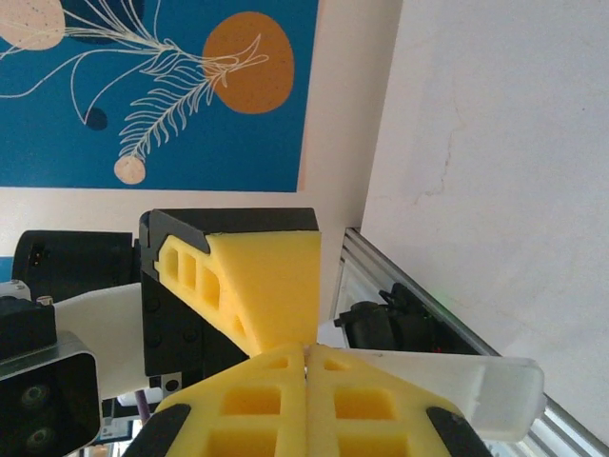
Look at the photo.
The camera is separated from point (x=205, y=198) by 69 centimeters.
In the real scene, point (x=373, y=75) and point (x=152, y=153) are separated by 43 centimeters, point to point.
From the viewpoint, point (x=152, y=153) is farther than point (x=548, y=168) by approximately 25 centimeters.
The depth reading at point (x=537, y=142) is 40 centimeters.
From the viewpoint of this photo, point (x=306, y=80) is 67 centimeters away.
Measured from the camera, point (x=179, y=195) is 68 centimeters away.
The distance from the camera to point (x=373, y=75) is 71 centimeters.
